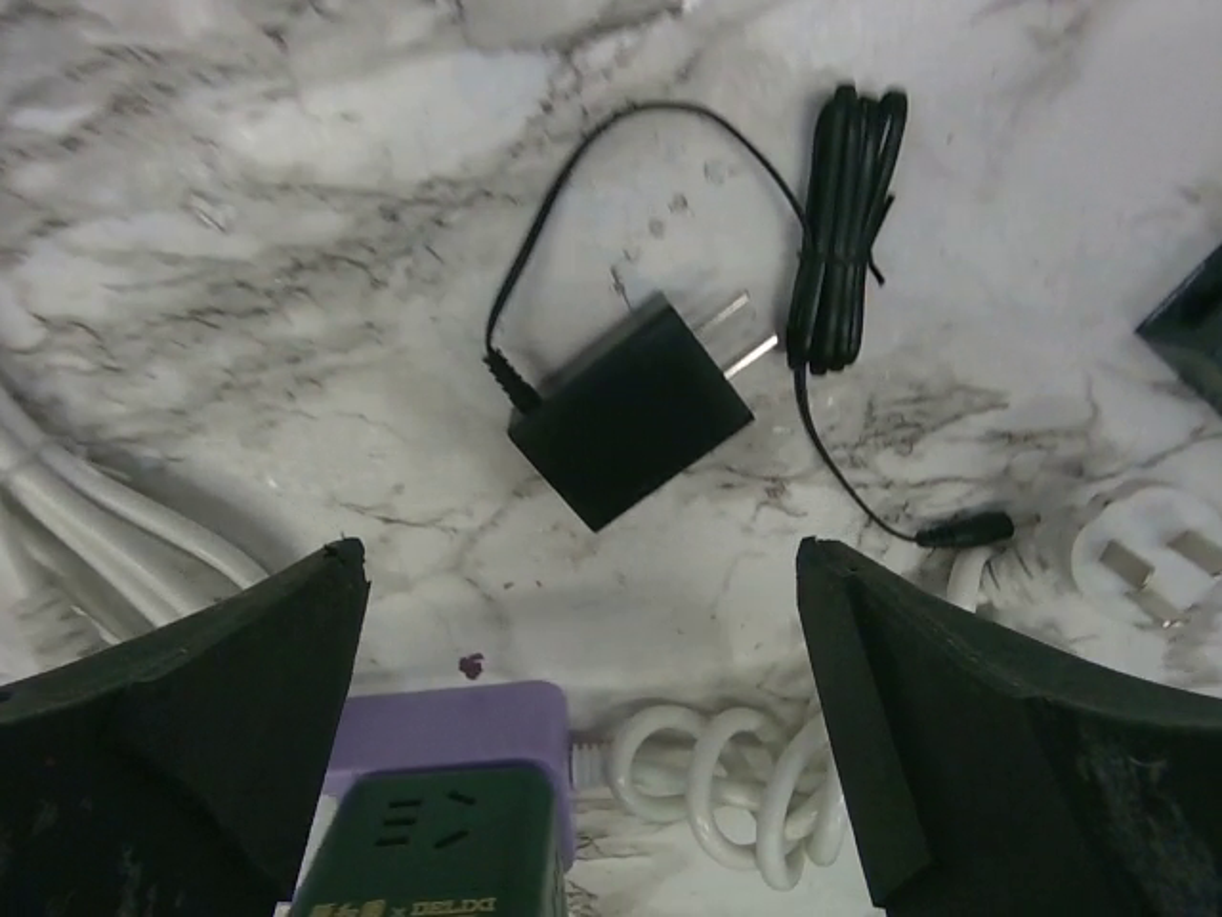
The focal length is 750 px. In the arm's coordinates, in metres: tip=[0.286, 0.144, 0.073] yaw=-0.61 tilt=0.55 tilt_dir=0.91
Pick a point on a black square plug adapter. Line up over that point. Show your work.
Black square plug adapter: at (631, 411)
Going straight down, the gripper lands at: (589, 486)
Gap right in the picture ≈ 0.011 m
Gap up in the picture ≈ 0.020 m
Picture right, in the arm's axes = (cos(yaw), sin(yaw)) = (cos(-0.61), sin(-0.61)) = (0.820, -0.573)
Picture up, in the arm's axes = (-sin(yaw), cos(yaw)) = (0.573, 0.820)
Move = gap right × picture right + gap up × picture up = 0.011 × (0.820, -0.573) + 0.020 × (0.573, 0.820) = (0.020, 0.010) m
Target = tip + move = (0.286, 0.144) + (0.020, 0.010) = (0.306, 0.154) m
Distance to move = √(0.020² + 0.010²) = 0.022 m
Lined up already (within 0.02 m)? 0.022 ≥ 0.02, so no
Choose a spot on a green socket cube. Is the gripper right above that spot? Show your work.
Green socket cube: at (430, 851)
Going straight down, the gripper lands at: (589, 486)
Gap right in the picture ≈ -0.038 m
Gap up in the picture ≈ -0.072 m
Picture right, in the arm's axes = (cos(yaw), sin(yaw)) = (cos(-0.61), sin(-0.61)) = (0.820, -0.573)
Picture up, in the arm's axes = (-sin(yaw), cos(yaw)) = (0.573, 0.820)
Move = gap right × picture right + gap up × picture up = -0.038 × (0.820, -0.573) + (-0.072) × (0.573, 0.820) = (-0.072, -0.037) m
Target = tip + move = (0.286, 0.144) + (-0.072, -0.037) = (0.214, 0.107) m
Distance to move = √((-0.072)² + (-0.037)²) = 0.081 m
Lined up (within 0.02 m)? 0.081 ≥ 0.02, so no
